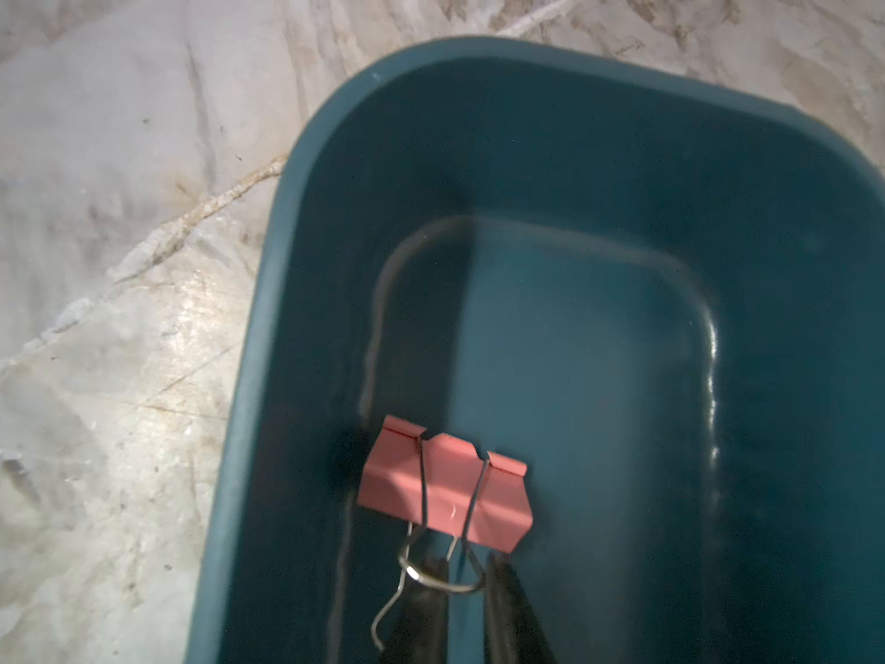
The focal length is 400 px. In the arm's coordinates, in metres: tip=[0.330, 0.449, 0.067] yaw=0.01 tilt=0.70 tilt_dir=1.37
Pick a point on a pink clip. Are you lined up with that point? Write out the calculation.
Pink clip: at (388, 490)
Where the gripper would land if it went straight down: (454, 544)
Error right in the picture ≈ -0.021 m
Error up in the picture ≈ 0.015 m
Picture right, in the arm's axes = (cos(yaw), sin(yaw)) = (cos(0.01), sin(0.01)) = (1.000, 0.010)
Picture up, in the arm's axes = (-sin(yaw), cos(yaw)) = (-0.010, 1.000)
Move = error right × picture right + error up × picture up = -0.021 × (1.000, 0.010) + 0.015 × (-0.010, 1.000) = (-0.021, 0.015) m
New position = tip + move = (0.330, 0.449) + (-0.021, 0.015) = (0.309, 0.464) m
Distance to move = √((-0.021)² + 0.015²) = 0.026 m
Lined up (within 0.02 m)? 0.026 ≥ 0.02, so no
